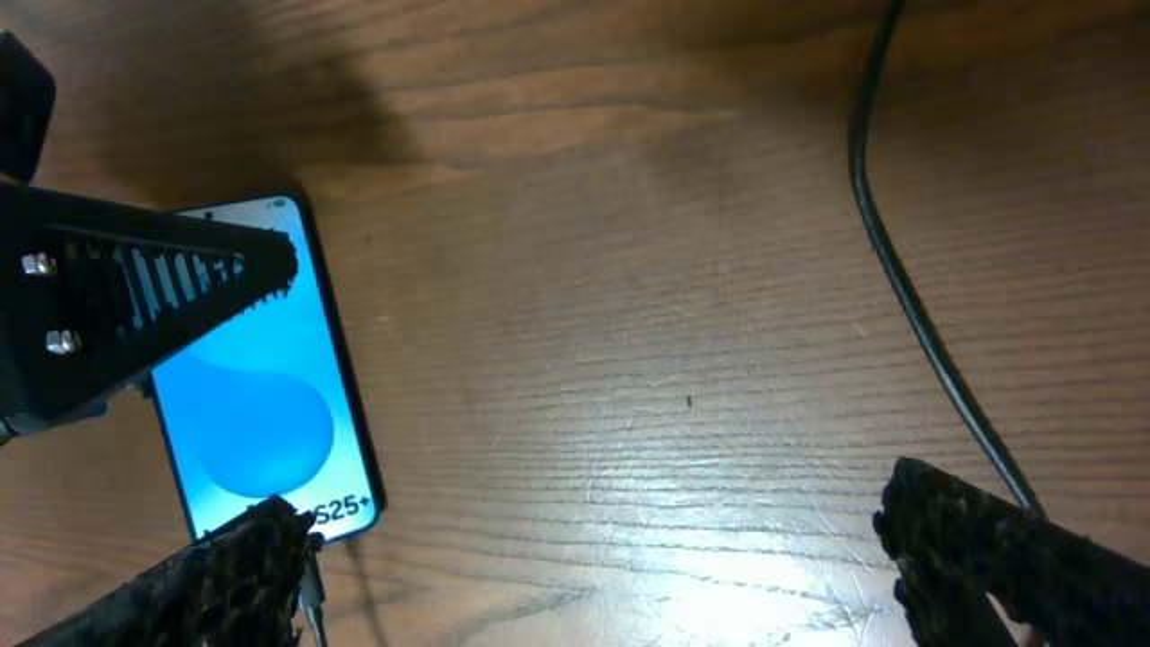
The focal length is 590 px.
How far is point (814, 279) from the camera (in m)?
0.200
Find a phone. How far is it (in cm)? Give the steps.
Position in the image: (254, 392)
Endpoints: (154, 402), (348, 353)
Size in pixels = √((348 − 154)² + (402 − 353)²) = 200 px
True size ≈ 8.5 cm
Depth = focal length × true size ÷ size in pixels = 590 × 8.5 ÷ 200 = 25.1 cm
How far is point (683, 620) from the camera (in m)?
0.230
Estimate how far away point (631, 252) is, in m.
0.220
